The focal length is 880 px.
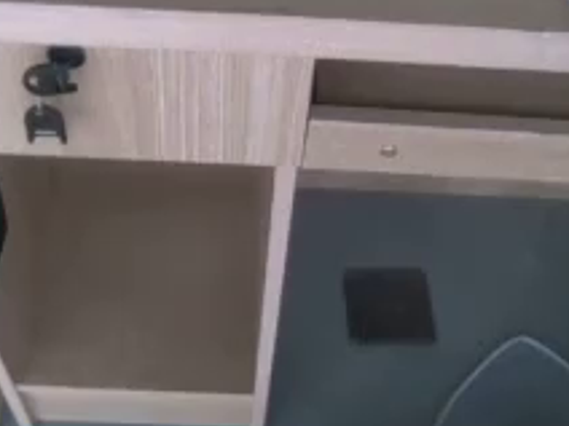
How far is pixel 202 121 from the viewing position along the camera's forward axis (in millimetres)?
529

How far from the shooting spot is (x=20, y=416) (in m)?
0.944

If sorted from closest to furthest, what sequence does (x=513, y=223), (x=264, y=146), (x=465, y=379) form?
1. (x=264, y=146)
2. (x=465, y=379)
3. (x=513, y=223)

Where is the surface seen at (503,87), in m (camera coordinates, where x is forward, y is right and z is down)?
(0.557, 0.137, -0.079)

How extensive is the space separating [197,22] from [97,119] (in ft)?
0.347

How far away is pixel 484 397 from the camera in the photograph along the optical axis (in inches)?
41.55

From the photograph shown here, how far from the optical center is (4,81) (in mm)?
490

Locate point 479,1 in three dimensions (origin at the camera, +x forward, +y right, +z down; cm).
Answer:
(46.9, 10.2, -11.2)

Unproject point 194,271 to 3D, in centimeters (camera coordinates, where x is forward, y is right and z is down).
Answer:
(98.8, -10.2, 6.8)

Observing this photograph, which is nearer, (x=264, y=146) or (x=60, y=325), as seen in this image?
(x=264, y=146)

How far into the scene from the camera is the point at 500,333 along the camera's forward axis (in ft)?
3.631

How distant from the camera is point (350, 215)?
47.06 inches

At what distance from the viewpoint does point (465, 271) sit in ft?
3.794

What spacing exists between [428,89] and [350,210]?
0.653 metres

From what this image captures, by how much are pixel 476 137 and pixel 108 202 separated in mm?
583

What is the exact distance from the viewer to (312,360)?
42.00 inches

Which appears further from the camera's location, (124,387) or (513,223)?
(513,223)

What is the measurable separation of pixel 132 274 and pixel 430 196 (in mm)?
459

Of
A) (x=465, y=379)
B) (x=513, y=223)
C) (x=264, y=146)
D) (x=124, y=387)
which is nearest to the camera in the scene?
(x=264, y=146)

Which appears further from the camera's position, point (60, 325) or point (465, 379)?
point (465, 379)

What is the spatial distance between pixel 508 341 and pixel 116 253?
19.56 inches

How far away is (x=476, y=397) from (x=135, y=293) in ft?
1.397

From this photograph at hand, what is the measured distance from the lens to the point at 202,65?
0.489m
